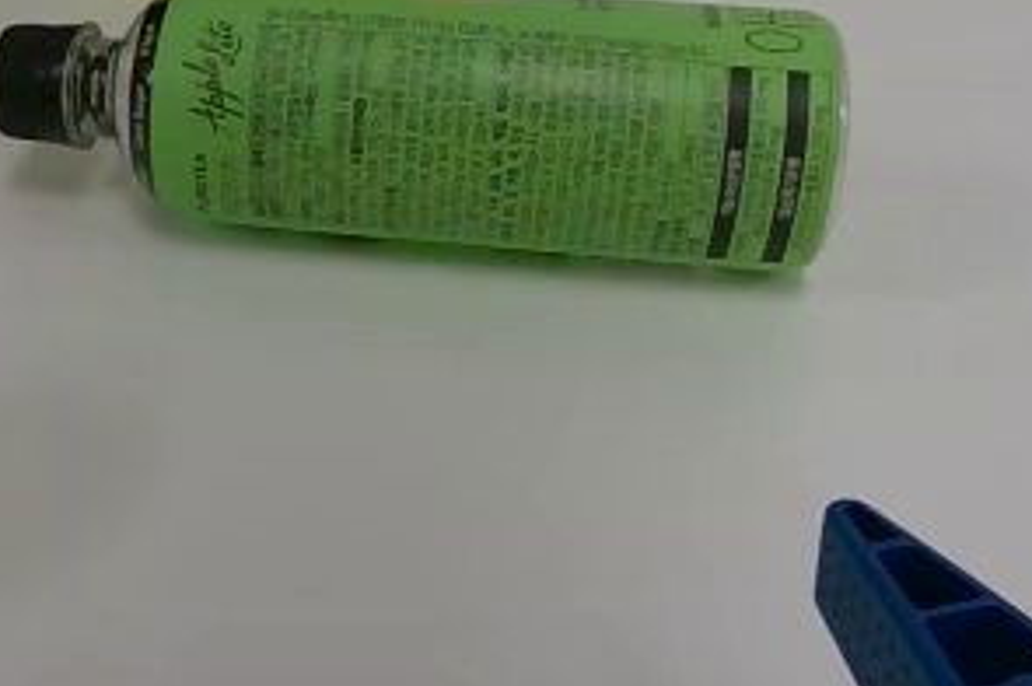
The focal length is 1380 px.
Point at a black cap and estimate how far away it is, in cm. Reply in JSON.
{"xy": [29, 78], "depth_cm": 34.3}
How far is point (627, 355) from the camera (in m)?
0.32
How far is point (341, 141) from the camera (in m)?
0.32
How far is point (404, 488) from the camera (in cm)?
27.9
